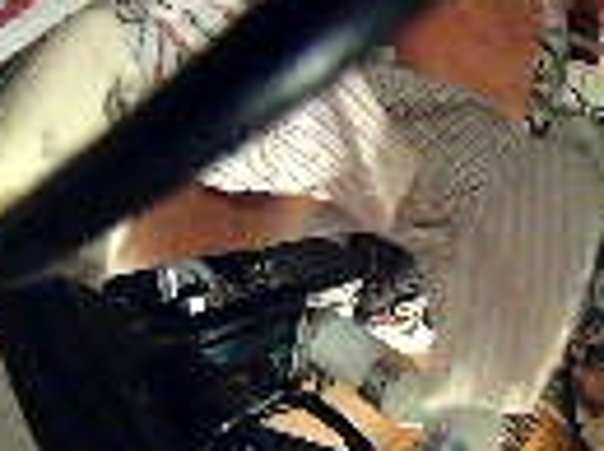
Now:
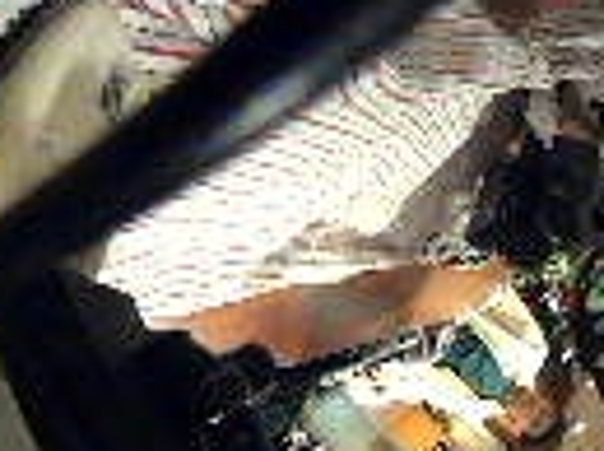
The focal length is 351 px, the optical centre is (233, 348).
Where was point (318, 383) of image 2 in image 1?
[307, 305]
